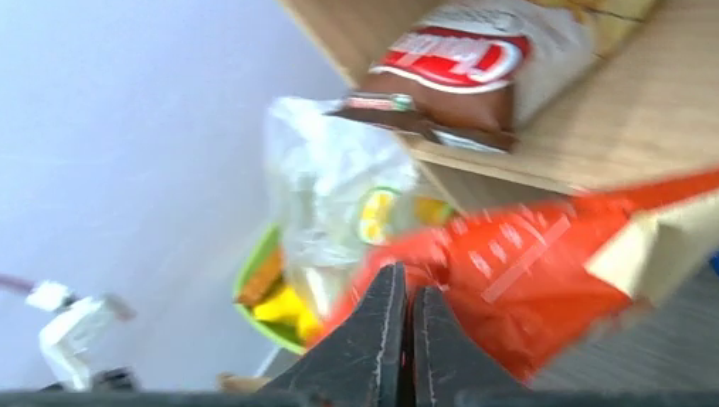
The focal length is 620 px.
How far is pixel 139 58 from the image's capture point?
0.74m

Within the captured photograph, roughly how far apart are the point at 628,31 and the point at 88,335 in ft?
1.47

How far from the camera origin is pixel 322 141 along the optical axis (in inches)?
23.21

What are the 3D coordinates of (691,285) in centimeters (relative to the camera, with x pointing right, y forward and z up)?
(31.6, 55.0, -7.8)

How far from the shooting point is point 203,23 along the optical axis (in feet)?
2.52

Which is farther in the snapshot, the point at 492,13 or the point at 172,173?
the point at 172,173

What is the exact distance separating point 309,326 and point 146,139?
0.30 metres

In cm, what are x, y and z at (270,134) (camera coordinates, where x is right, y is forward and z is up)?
(-8.6, 61.9, 6.8)

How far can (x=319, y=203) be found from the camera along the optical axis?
59.8 cm

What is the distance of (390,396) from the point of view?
8.1cm

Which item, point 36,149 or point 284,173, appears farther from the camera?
point 36,149

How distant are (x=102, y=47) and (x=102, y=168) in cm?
13.4

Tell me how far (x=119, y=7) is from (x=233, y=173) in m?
0.24

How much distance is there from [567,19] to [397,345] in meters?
0.40

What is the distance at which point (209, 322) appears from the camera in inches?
34.00

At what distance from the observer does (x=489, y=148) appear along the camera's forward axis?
41.4 cm

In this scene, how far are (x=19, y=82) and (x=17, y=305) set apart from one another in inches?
9.60

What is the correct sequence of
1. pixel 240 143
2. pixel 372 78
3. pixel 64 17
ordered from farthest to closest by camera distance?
1. pixel 240 143
2. pixel 64 17
3. pixel 372 78

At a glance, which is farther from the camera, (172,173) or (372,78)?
(172,173)

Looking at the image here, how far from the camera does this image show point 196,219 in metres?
0.82

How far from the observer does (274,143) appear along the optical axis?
62.0cm

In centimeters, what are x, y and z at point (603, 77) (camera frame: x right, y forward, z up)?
(19.4, 47.3, 10.0)

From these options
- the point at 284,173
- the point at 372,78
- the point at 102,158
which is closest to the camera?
the point at 372,78
